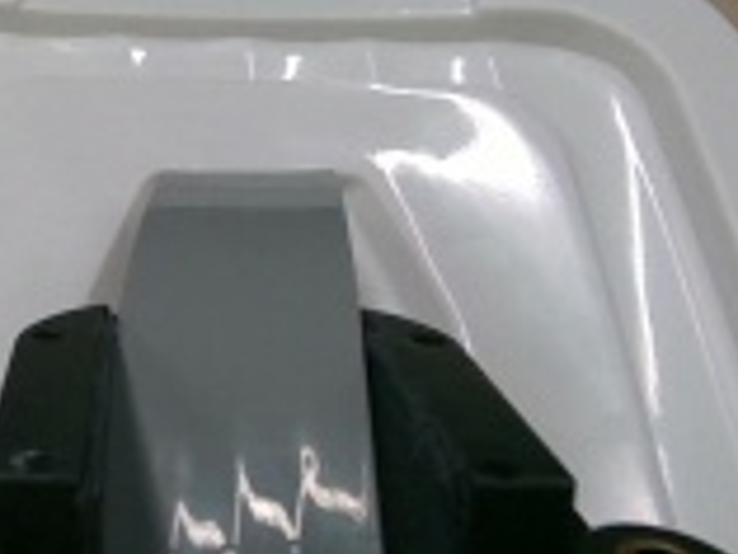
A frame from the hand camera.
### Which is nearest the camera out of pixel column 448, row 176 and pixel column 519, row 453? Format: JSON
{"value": "pixel column 519, row 453"}

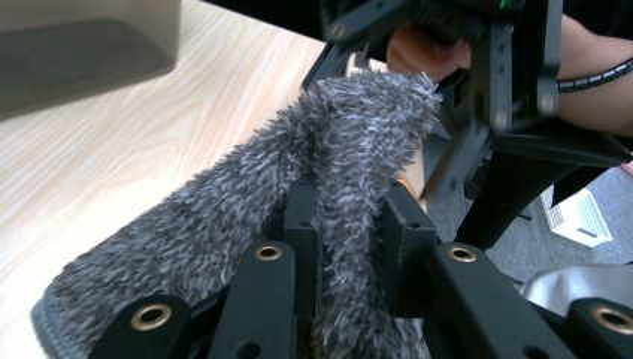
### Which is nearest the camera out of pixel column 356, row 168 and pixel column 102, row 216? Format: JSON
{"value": "pixel column 356, row 168"}

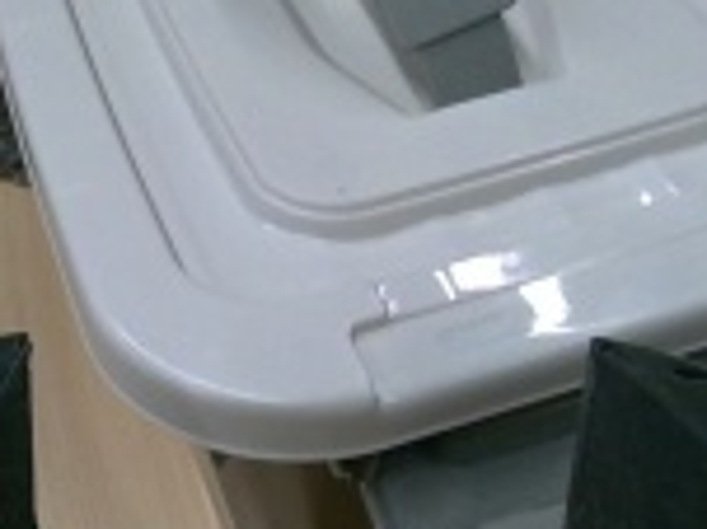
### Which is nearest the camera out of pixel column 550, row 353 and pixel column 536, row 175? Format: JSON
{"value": "pixel column 550, row 353"}

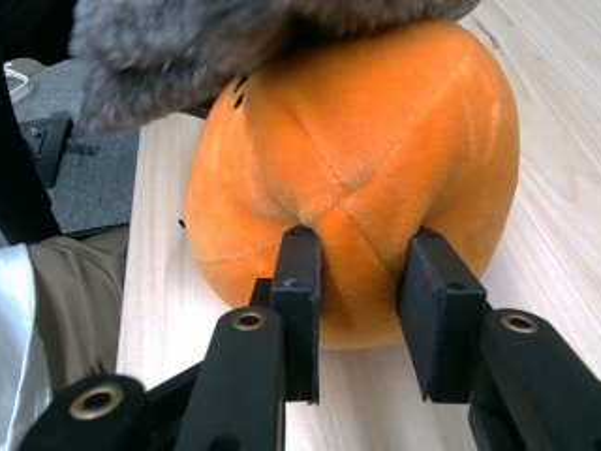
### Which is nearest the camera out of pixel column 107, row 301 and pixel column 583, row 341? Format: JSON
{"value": "pixel column 583, row 341"}

